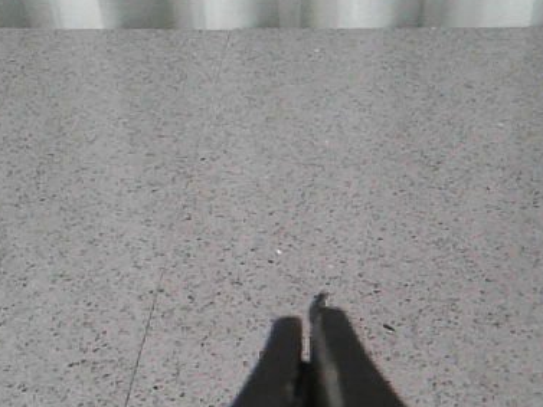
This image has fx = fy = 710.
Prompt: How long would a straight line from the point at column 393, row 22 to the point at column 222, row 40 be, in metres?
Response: 0.162 m.

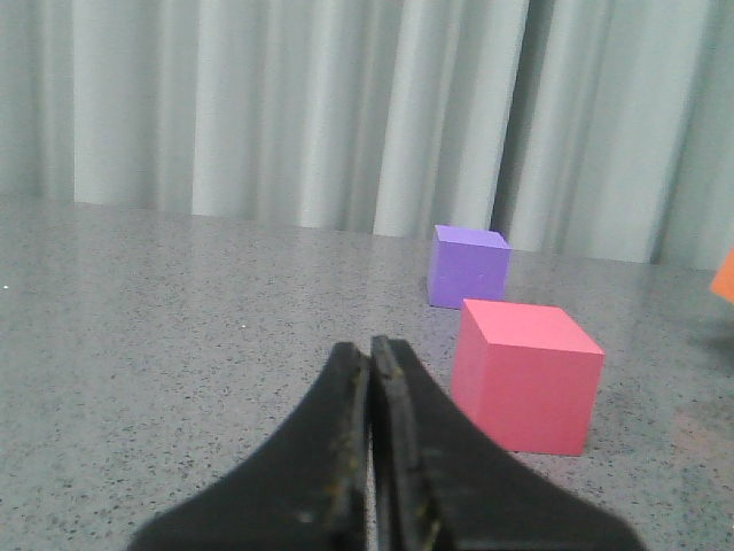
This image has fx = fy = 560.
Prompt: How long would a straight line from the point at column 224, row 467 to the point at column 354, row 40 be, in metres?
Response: 0.554 m.

